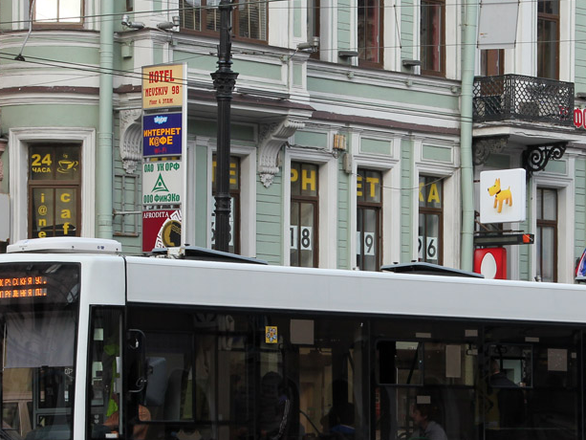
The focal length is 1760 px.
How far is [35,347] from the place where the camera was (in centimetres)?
1375

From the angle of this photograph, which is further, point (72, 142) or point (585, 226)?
point (585, 226)

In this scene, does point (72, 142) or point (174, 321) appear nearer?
point (174, 321)

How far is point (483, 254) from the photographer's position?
110ft

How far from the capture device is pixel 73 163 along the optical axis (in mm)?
28815

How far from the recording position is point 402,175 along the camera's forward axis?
1302 inches

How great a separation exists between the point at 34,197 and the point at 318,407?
14.3 metres

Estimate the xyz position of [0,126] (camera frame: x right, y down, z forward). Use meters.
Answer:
(-4.73, -1.50, 28.68)

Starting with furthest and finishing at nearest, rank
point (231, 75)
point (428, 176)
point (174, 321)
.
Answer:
1. point (428, 176)
2. point (231, 75)
3. point (174, 321)

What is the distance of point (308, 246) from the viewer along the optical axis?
31727mm

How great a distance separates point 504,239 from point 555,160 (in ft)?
10.0

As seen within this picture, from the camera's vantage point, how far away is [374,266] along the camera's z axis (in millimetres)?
32680

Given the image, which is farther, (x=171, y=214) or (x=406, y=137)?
(x=406, y=137)

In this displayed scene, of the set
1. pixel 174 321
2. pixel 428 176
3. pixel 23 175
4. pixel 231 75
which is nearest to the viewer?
pixel 174 321

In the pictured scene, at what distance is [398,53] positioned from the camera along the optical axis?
108ft

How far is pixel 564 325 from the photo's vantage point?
17.2 meters

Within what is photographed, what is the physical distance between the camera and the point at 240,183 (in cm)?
3053

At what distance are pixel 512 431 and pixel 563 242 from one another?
62.9ft

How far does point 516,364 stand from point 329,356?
2361 mm

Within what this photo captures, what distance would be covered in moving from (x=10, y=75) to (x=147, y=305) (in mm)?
15331

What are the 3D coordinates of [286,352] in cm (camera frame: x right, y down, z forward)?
(-6, 113, 1505)

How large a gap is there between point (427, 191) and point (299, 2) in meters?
5.06

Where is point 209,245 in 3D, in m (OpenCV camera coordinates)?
(-1.43, 0.44, 30.37)
